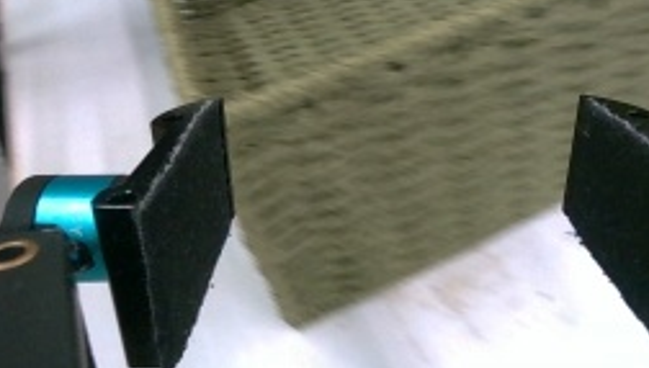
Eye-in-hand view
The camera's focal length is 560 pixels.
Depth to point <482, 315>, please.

22.4 cm

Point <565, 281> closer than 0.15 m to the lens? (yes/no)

no

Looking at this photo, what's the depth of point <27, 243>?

7.5 cm

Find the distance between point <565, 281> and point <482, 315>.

3.8 cm

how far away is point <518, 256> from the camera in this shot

23.9 cm

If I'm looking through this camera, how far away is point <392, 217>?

20.9 cm

